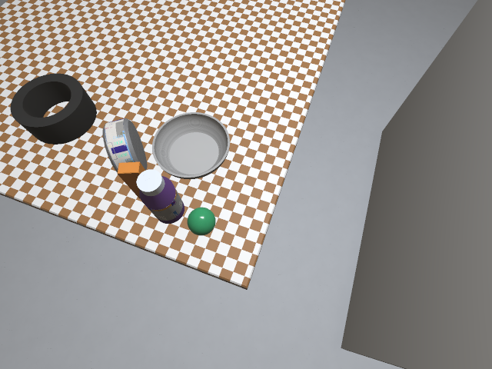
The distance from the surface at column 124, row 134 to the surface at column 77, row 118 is 13.8 centimeters.
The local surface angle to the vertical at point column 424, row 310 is 0 degrees.
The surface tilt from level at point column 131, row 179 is 90 degrees.
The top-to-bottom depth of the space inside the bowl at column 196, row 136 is 2.8 centimeters.
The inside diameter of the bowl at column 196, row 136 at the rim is 11.3 centimeters.
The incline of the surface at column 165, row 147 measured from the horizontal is 48 degrees.
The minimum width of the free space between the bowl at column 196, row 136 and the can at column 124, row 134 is 1.7 centimeters.
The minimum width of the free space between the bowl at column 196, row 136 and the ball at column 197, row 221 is 4.5 centimeters.
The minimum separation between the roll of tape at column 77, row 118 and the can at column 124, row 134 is 7.4 centimeters.
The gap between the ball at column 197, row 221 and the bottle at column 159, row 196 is 1.6 centimeters.
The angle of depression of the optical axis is 65 degrees.
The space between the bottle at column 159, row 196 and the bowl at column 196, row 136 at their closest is 1.9 centimeters.
